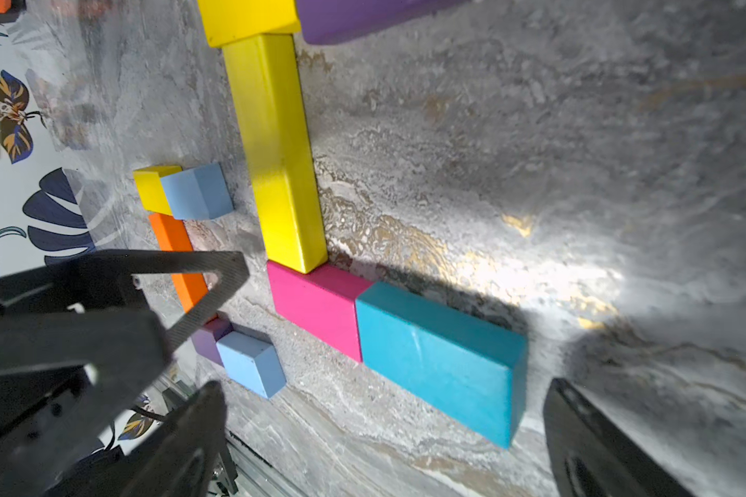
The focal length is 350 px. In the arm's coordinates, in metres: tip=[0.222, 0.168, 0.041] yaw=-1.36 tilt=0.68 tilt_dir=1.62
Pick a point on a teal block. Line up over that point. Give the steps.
Teal block: pixel (436, 350)
Going straight down, the gripper lands at: (436, 350)
Offset right in the picture ≈ 0.001 m
Offset up in the picture ≈ 0.000 m
Picture right, in the arm's axes = (cos(yaw), sin(yaw)) = (cos(-1.36), sin(-1.36)) = (0.209, -0.978)
Picture up, in the arm's axes = (-sin(yaw), cos(yaw)) = (0.978, 0.209)
Move = offset right × picture right + offset up × picture up = 0.001 × (0.209, -0.978) + 0.000 × (0.978, 0.209) = (0.000, -0.001) m
New position = tip + move = (0.222, 0.168) + (0.000, -0.001) = (0.222, 0.167) m
Distance to move = √(0.000² + (-0.001)²) = 0.001 m
Lined up before moving (within 0.02 m)? 0.001 < 0.02, so yes
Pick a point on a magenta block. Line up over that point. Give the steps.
Magenta block: pixel (315, 298)
Going straight down, the gripper lands at: (436, 350)
Offset right in the picture ≈ -0.059 m
Offset up in the picture ≈ -0.008 m, ignoring height (the point only appears above the landing spot because of the viewpoint)
Picture right, in the arm's axes = (cos(yaw), sin(yaw)) = (cos(-1.36), sin(-1.36)) = (0.209, -0.978)
Picture up, in the arm's axes = (-sin(yaw), cos(yaw)) = (0.978, 0.209)
Move = offset right × picture right + offset up × picture up = -0.059 × (0.209, -0.978) + (-0.008) × (0.978, 0.209) = (-0.020, 0.056) m
New position = tip + move = (0.222, 0.168) + (-0.020, 0.056) = (0.202, 0.224) m
Distance to move = √((-0.020)² + 0.056²) = 0.059 m
Lined up before moving (within 0.02 m)? 0.059 ≥ 0.02, so no
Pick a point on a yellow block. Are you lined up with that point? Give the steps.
Yellow block: pixel (263, 74)
Going straight down, the gripper lands at: (436, 350)
Offset right in the picture ≈ -0.078 m
Offset up in the picture ≈ 0.076 m
Picture right, in the arm's axes = (cos(yaw), sin(yaw)) = (cos(-1.36), sin(-1.36)) = (0.209, -0.978)
Picture up, in the arm's axes = (-sin(yaw), cos(yaw)) = (0.978, 0.209)
Move = offset right × picture right + offset up × picture up = -0.078 × (0.209, -0.978) + 0.076 × (0.978, 0.209) = (0.058, 0.092) m
New position = tip + move = (0.222, 0.168) + (0.058, 0.092) = (0.280, 0.260) m
Distance to move = √(0.058² + 0.092²) = 0.109 m
Lined up (within 0.02 m)? 0.109 ≥ 0.02, so no
